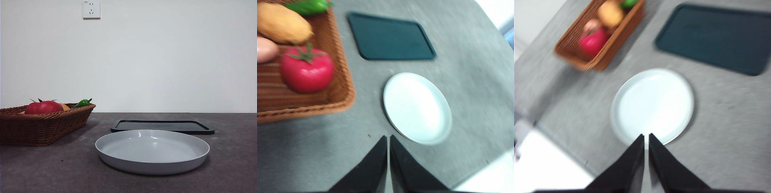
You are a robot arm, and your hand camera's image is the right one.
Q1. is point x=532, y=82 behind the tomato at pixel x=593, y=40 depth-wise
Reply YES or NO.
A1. YES.

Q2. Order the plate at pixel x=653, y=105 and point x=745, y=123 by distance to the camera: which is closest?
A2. point x=745, y=123

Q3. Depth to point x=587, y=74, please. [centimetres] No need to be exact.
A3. 54

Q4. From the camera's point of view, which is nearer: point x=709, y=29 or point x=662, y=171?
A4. point x=662, y=171

